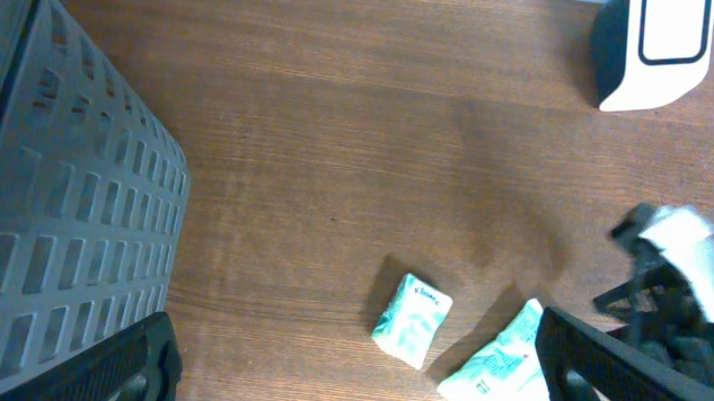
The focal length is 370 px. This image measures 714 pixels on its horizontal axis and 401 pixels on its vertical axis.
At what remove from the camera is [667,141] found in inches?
16.79

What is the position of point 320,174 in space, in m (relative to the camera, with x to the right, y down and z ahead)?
(-0.040, -0.029, 0.408)

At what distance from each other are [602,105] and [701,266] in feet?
0.810

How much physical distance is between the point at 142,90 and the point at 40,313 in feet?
1.015

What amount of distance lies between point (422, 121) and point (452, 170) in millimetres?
67

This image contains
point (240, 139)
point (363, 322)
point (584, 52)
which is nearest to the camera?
point (363, 322)

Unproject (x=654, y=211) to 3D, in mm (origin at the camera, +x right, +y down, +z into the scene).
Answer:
(217, 8, 263)

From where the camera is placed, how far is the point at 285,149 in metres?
0.412

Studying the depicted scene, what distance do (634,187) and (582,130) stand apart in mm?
88

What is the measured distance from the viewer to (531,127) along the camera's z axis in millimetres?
425

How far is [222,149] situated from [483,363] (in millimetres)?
362

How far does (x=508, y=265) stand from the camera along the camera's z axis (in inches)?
15.57

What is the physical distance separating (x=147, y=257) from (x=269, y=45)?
273mm

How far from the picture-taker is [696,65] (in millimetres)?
370

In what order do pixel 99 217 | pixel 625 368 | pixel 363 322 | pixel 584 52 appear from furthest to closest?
pixel 584 52 > pixel 363 322 > pixel 99 217 > pixel 625 368

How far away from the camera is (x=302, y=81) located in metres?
0.427

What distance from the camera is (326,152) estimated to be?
0.412 m

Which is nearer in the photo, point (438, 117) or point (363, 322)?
point (363, 322)

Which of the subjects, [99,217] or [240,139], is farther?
[240,139]

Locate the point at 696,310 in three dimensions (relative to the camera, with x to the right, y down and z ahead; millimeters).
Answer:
(223, 72, 237)

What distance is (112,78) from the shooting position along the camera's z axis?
0.747ft

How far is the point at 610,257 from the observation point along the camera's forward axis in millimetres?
400

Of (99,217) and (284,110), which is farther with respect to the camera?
(284,110)
